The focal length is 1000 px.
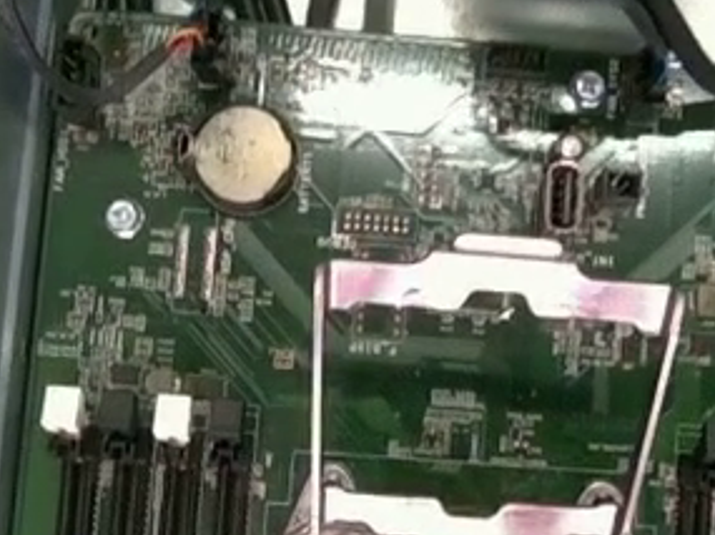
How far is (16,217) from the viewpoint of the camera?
0.675 feet

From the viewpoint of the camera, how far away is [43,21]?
0.690 feet

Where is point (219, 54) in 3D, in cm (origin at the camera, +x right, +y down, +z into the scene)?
(-2.7, -4.2, 20.5)

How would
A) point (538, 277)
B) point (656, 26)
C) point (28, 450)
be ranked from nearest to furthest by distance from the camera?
point (538, 277) < point (656, 26) < point (28, 450)

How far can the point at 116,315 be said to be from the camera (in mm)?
209

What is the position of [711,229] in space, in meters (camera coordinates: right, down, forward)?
(0.075, -0.008, 0.208)

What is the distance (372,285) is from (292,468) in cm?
5.6

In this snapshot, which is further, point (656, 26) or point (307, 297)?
point (307, 297)

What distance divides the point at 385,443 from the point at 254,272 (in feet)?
0.14

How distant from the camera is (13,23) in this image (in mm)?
184

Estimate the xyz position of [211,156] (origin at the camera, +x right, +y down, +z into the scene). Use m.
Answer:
(-0.029, -0.022, 0.207)

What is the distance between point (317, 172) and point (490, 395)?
0.06m

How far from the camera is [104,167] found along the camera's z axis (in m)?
0.21

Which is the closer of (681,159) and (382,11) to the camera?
(681,159)

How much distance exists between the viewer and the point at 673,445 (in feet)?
0.66

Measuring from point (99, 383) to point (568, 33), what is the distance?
129 mm

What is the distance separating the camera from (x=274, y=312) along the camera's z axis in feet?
0.68

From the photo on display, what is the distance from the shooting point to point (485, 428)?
7.97 inches

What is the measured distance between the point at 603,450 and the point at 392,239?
62 millimetres

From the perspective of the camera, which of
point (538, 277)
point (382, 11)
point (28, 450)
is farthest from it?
point (382, 11)

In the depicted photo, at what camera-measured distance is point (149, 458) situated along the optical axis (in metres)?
0.20

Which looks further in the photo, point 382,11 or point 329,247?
point 382,11
